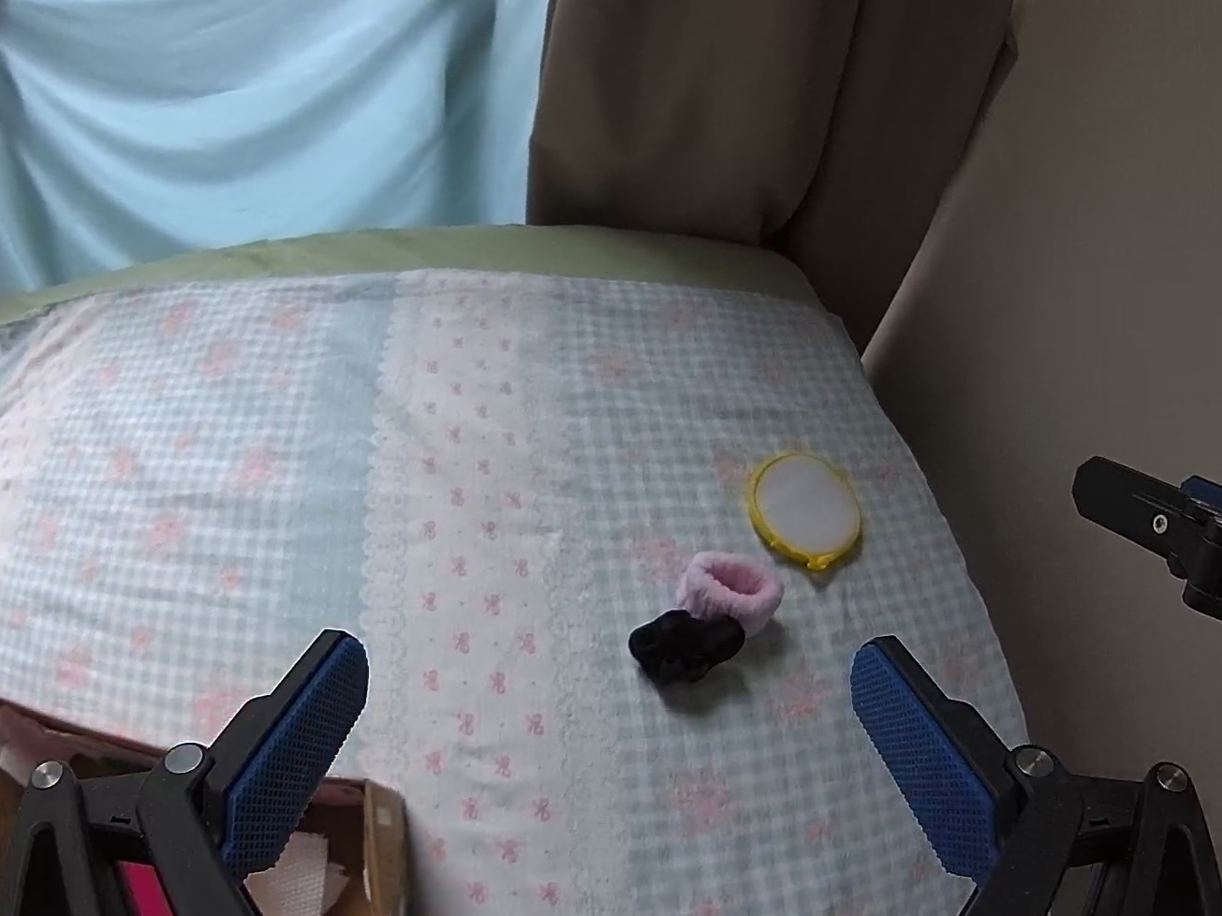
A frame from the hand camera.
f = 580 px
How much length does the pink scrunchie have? 7.3 cm
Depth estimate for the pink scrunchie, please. 41.1 cm
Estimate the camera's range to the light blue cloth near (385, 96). 70.0 cm
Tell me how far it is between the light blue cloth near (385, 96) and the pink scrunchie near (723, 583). 84.0 cm
